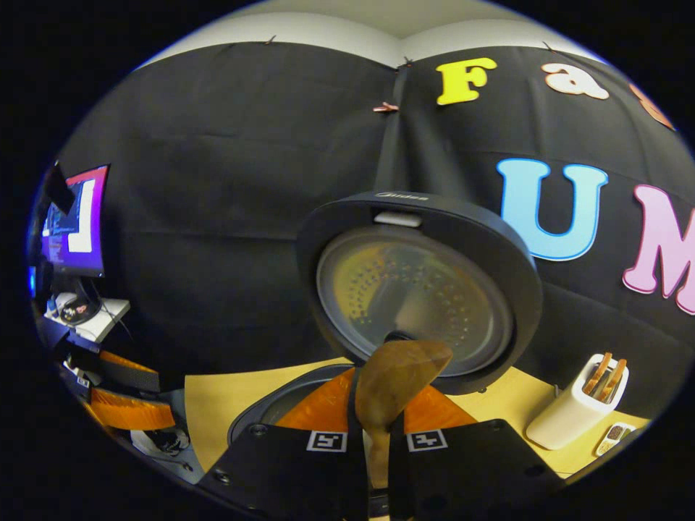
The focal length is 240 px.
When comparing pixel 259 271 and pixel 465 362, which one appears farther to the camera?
pixel 259 271

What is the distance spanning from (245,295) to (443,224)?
965 mm

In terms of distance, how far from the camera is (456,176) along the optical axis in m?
0.620

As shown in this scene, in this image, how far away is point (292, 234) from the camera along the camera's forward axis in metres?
1.029

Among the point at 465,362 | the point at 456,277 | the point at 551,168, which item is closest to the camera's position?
the point at 456,277

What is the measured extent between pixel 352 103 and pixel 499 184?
0.760 m

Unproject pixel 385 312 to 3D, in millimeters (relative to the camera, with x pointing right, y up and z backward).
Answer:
(37, -59, -224)

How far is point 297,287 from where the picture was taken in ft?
3.592

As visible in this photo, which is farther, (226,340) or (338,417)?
(226,340)

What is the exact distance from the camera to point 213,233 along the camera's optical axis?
80.8 centimetres

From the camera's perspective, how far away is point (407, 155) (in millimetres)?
733

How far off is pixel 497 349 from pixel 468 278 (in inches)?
3.39

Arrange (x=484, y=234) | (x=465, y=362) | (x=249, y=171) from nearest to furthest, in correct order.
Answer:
(x=484, y=234) < (x=465, y=362) < (x=249, y=171)

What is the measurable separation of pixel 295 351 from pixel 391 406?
1184 millimetres

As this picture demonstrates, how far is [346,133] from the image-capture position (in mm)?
895

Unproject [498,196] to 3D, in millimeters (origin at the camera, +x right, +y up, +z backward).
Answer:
(425, 214, -540)

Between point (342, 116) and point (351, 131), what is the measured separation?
0.105 metres

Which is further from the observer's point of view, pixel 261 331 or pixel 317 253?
pixel 261 331

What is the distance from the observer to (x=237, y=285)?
0.901 meters

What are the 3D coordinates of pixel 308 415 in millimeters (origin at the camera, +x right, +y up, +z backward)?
(-20, -76, -80)

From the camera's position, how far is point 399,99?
0.701 meters

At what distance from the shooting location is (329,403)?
9.1 cm

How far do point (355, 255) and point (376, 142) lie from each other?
79.2 centimetres
